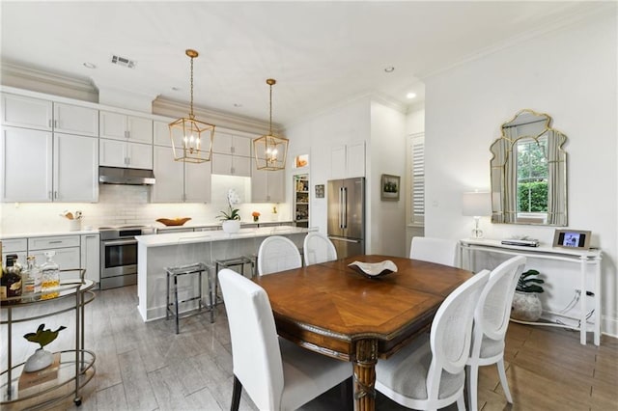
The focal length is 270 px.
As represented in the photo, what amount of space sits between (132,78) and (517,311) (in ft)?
19.1

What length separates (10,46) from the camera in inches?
126

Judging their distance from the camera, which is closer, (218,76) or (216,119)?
(218,76)

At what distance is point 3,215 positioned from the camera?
12.1 feet

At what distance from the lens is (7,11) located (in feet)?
8.46

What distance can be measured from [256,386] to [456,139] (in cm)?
368

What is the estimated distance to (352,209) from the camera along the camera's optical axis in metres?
4.62

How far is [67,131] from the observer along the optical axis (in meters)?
3.90

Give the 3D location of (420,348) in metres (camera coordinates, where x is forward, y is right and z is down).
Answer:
(1.50, 0.63, 0.81)

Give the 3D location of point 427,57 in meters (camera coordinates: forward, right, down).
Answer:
(3.46, 1.54, -1.93)

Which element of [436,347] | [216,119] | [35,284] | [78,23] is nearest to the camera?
[436,347]

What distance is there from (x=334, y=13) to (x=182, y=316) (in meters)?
3.62

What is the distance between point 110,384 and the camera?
1901 mm

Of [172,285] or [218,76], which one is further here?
[218,76]

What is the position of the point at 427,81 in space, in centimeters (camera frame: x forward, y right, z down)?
(391, 174, -183)

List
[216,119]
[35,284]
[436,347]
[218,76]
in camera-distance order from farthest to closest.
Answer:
1. [216,119]
2. [218,76]
3. [35,284]
4. [436,347]

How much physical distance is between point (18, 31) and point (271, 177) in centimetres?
422

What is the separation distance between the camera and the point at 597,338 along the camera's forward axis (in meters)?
2.37

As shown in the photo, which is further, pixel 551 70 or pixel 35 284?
pixel 551 70

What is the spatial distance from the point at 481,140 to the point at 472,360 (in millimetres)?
2818

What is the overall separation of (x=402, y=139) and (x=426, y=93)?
114 centimetres

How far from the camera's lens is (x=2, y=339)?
8.21 feet

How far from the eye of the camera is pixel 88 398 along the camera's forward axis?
176 cm
